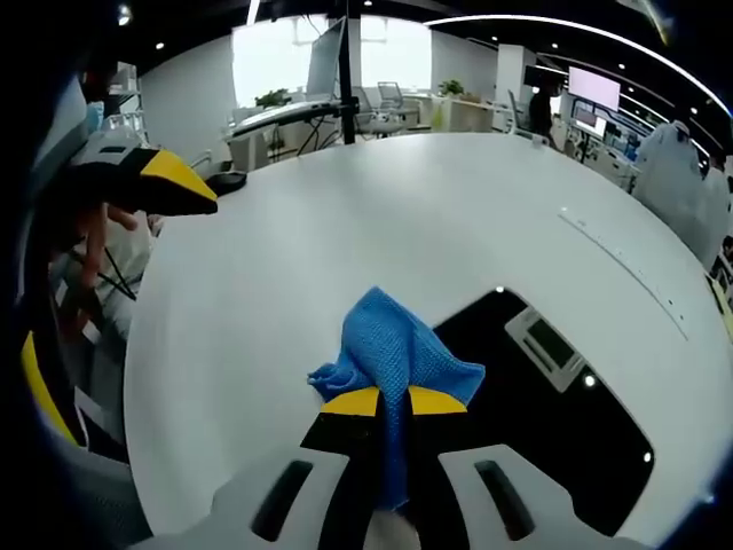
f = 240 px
The range from the camera to the spot at pixel (371,123) is 245cm.
The estimated distance from the blue cleaning cloth seen at (394,350) to the round white table seen at (345,228) is 17cm.
In camera coordinates, the spot at pixel (537,279) has a depth of 19cm.
